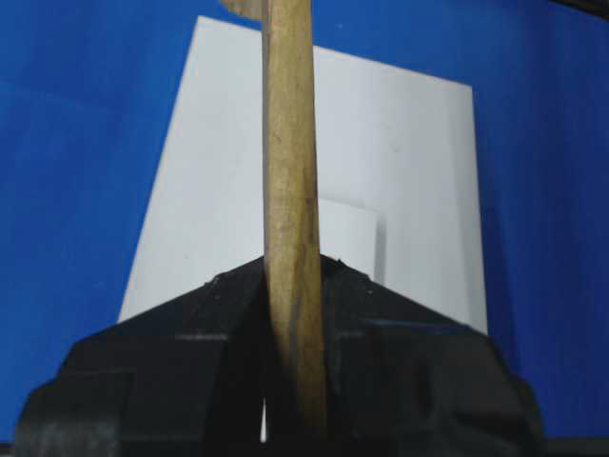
### Looking from the camera, how much further away is the point at [588, 179] than the point at [207, 242] (mm)? Roughly is fine. Just the number.
90

### Estimate depth: the point at [536, 47]. Report lengths in mm. Roughly is fine. Just the number.
519

### How far back from the lens is the point at [129, 245] (mm)? Roughly is fine. Just the number.
359

### Of the point at [113, 418] and the point at [142, 228], which one is farther from the camera?
point at [142, 228]

### How far into the scene is the point at [443, 377], counting from the camera (mm)? Roughly is fine. Just the number.
76

### how far is the point at [443, 377] from the point at [142, 228] in real life
Report lengths in mm. Roughly is fine. Just the number.
302

